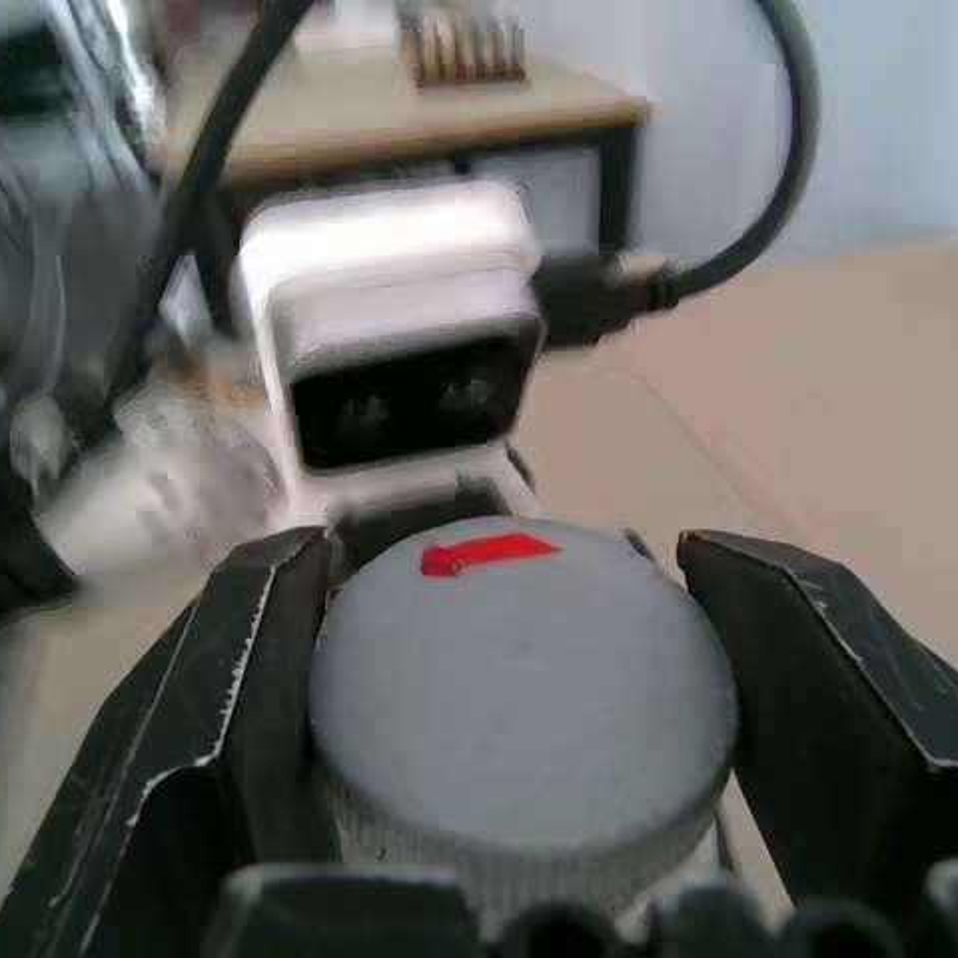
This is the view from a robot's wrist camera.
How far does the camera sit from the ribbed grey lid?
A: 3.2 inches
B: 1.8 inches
A
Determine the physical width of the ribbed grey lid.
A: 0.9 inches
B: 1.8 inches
B
